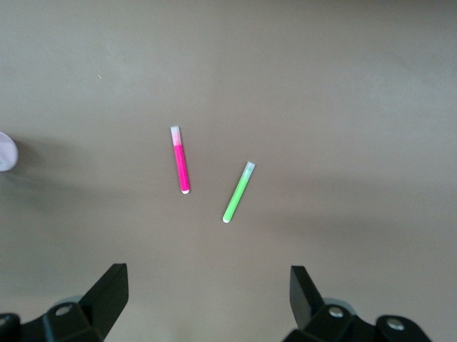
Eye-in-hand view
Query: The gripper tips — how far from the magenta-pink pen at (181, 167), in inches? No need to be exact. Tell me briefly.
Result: 15 inches from the fingertips.
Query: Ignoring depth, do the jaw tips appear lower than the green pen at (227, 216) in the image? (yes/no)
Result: Yes.
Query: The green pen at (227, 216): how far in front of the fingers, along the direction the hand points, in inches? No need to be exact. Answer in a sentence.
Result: That'd be 15 inches.
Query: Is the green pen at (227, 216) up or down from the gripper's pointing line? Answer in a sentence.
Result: Go down.
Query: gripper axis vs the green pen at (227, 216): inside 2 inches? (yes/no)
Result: No.
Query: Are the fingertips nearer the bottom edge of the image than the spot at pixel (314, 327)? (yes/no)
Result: No.
